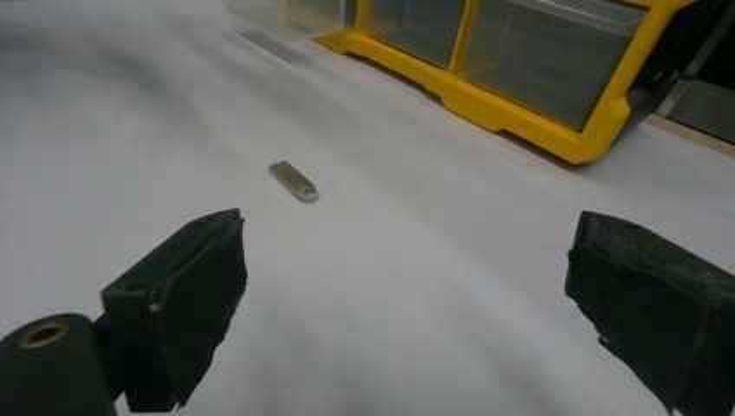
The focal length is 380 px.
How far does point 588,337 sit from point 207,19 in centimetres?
49.3

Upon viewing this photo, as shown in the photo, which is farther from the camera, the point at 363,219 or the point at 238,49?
the point at 238,49

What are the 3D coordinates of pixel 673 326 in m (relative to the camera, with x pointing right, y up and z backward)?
(0.052, -0.020, -0.063)

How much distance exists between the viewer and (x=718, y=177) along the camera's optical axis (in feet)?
0.95

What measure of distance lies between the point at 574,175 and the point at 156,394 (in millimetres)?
282

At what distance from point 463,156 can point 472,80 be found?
0.267 feet

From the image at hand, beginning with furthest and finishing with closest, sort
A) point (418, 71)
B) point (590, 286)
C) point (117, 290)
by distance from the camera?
point (418, 71)
point (590, 286)
point (117, 290)

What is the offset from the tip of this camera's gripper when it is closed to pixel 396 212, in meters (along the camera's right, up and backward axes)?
(0.008, 0.004, -0.104)

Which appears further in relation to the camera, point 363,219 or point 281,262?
point 363,219

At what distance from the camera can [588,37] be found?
238 mm

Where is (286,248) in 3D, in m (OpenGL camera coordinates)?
(-0.039, -0.020, -0.186)

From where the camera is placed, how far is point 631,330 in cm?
7.2

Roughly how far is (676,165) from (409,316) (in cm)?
27.7

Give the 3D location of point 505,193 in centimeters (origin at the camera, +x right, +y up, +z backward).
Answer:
(8.9, 0.9, -24.3)

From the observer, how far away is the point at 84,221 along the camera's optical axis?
0.18m

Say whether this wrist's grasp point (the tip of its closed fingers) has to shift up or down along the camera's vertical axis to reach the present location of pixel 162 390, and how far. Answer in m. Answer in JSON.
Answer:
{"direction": "down", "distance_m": 0.024}

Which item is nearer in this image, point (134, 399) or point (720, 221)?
point (134, 399)

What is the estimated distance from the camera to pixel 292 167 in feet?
0.77

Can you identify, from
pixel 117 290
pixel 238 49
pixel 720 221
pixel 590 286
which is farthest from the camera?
pixel 238 49

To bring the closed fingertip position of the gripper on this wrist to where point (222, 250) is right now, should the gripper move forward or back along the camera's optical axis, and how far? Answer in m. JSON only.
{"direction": "back", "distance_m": 0.036}

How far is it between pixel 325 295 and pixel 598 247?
11.6cm

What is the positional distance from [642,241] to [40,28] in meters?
0.51

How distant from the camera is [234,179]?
22.3 cm

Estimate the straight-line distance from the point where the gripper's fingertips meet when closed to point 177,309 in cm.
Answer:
6.4

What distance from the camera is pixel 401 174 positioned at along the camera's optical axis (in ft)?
0.81

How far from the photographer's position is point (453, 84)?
1.030ft

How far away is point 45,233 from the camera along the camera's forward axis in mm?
177
